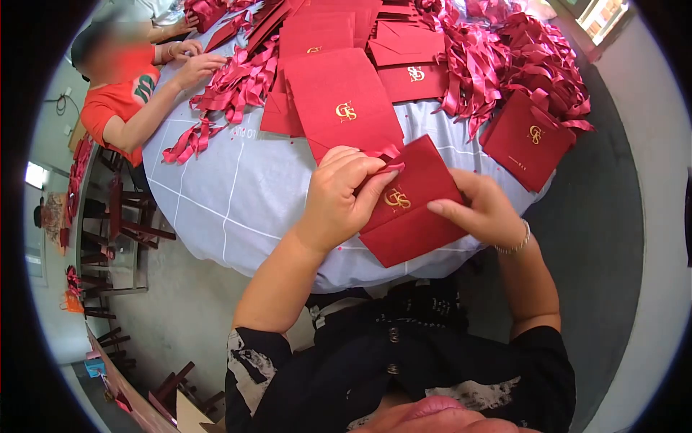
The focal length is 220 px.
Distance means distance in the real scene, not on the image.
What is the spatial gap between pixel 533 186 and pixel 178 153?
0.724 metres

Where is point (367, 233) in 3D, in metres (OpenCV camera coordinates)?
(0.004, 0.022, 0.291)

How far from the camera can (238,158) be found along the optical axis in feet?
1.135

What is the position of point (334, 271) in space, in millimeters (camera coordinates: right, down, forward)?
(-44, 80, 315)

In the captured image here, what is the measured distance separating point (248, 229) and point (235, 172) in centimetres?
10.9

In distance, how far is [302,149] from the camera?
1.136 feet

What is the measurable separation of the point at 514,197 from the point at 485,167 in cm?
8.0

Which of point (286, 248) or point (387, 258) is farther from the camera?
point (387, 258)

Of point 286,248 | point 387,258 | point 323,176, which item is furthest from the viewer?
point 387,258

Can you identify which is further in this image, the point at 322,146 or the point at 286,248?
the point at 322,146

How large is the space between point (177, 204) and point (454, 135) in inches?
21.97

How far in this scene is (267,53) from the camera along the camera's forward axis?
329mm

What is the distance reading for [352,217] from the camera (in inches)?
8.75

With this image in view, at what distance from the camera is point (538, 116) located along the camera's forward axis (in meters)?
0.269

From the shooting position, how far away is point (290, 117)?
0.330 metres

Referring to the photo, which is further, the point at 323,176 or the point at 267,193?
the point at 267,193

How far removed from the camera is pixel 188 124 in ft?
1.218

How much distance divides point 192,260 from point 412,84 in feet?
5.061

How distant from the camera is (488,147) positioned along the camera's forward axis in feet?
1.126

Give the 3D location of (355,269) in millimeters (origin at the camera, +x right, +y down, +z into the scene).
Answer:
(-14, 76, 317)

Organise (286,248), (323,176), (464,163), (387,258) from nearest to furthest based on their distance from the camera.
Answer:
(323,176)
(286,248)
(387,258)
(464,163)

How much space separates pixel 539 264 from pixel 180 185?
0.641m

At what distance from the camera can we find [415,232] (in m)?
0.284
